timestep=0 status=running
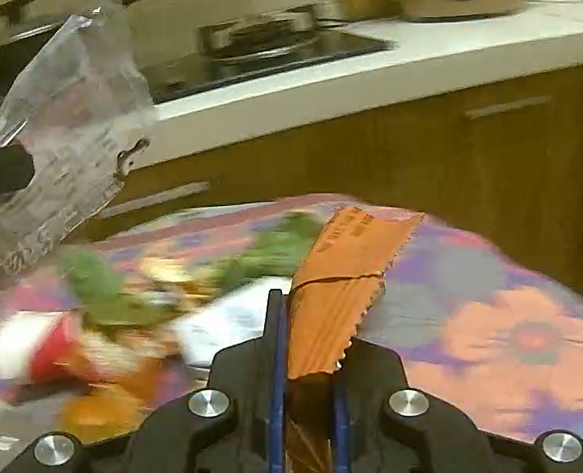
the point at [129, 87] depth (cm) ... 21
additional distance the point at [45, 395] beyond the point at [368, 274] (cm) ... 24
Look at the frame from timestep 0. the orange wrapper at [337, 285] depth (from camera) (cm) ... 10
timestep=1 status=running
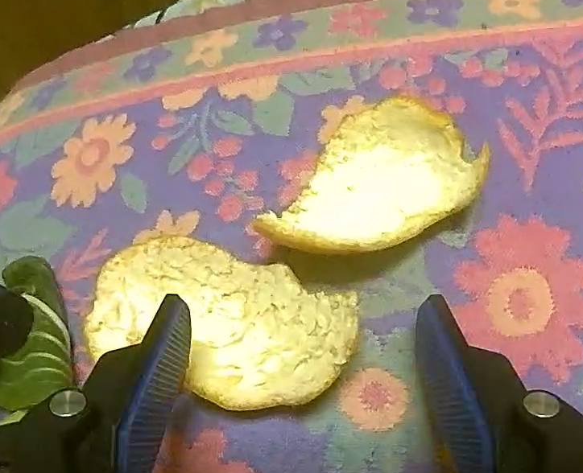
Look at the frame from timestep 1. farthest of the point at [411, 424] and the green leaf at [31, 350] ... green leaf at [31, 350]
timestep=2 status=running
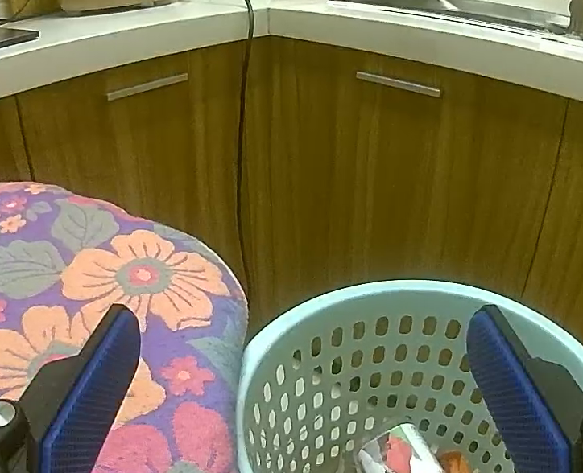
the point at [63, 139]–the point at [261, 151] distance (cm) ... 37
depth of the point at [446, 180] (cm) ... 70
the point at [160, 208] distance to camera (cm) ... 80
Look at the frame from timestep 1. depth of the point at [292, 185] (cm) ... 17
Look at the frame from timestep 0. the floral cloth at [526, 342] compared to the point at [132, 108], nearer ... point at [132, 108]
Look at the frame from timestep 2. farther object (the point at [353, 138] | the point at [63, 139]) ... point at [353, 138]
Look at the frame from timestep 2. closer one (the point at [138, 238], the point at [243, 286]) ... point at [138, 238]
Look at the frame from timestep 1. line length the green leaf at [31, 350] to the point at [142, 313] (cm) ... 5
